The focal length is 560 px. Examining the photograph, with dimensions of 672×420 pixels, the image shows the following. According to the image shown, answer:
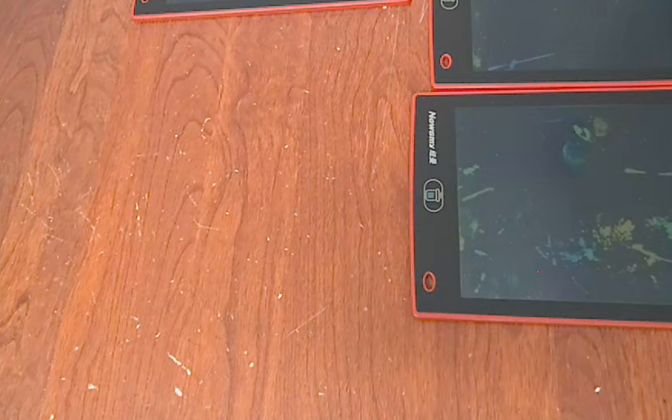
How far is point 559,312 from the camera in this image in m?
0.326

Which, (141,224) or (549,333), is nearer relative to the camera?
(549,333)

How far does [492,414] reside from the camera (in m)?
0.312

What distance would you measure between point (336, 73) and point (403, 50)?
5.0 cm

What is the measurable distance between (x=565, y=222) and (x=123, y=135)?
11.78 inches

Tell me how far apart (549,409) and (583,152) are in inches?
5.83

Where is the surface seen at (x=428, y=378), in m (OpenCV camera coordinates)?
(0.051, 0.088, 0.322)

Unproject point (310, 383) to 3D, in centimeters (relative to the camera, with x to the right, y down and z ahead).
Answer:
(-1.5, 9.3, 32.7)

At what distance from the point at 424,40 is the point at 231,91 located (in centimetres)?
14.2

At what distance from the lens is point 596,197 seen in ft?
1.135

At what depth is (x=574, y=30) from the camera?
388mm

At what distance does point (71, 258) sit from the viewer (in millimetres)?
370

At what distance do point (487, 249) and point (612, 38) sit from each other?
0.168m

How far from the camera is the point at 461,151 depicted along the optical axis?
0.364 meters

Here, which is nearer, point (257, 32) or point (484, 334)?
point (484, 334)

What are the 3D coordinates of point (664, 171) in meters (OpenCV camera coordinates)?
(0.200, -0.022, 0.347)

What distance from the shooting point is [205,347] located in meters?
0.340

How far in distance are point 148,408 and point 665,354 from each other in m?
0.292

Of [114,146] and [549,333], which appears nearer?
[549,333]

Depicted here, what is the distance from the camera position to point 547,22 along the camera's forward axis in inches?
15.43

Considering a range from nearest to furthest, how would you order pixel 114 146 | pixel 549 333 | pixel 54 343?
pixel 549 333, pixel 54 343, pixel 114 146

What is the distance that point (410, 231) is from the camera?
1.149ft

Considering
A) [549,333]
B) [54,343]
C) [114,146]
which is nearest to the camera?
[549,333]
